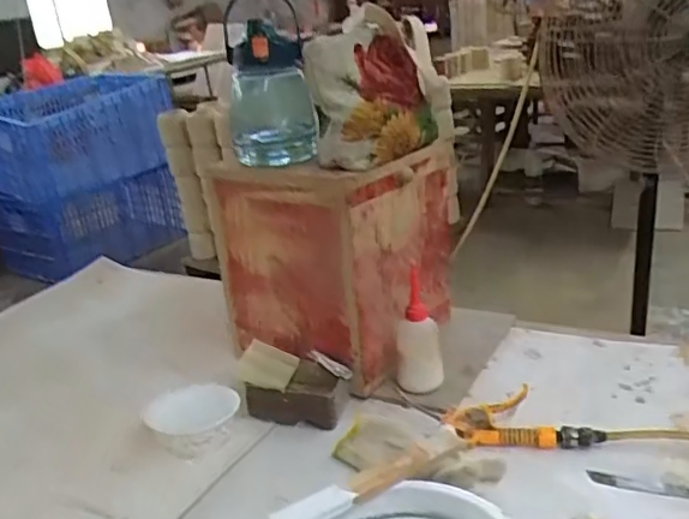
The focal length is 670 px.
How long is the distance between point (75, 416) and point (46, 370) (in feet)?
0.501

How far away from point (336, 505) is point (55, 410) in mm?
518

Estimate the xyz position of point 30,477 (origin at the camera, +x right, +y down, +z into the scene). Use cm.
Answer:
(-37.4, 25.9, 79.7)

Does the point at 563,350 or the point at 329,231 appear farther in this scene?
the point at 563,350

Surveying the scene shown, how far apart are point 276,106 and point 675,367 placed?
65.5 cm

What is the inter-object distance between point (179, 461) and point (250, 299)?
0.264 m

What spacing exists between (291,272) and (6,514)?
0.435 m

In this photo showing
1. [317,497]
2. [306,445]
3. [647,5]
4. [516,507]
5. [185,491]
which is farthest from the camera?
[647,5]

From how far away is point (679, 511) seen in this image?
0.673 m

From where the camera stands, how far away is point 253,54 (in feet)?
2.881

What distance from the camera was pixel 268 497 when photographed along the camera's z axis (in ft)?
2.503

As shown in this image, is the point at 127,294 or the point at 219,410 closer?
the point at 219,410

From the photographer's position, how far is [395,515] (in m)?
0.623

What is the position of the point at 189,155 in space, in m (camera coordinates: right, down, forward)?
(-0.662, -0.442, 2.852)

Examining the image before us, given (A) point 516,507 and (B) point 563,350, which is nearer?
(A) point 516,507

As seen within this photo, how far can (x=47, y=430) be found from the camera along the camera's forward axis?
2.924ft

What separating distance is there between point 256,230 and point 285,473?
1.079 feet

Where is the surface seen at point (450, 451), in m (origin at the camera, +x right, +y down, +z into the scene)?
(0.105, 0.189, 0.662)

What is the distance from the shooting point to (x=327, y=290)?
0.877 meters

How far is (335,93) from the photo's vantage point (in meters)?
0.810

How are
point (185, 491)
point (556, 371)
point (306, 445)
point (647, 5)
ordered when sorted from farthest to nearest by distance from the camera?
point (647, 5) > point (556, 371) > point (306, 445) > point (185, 491)

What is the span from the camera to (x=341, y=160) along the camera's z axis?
0.836 meters

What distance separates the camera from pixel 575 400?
2.874 ft
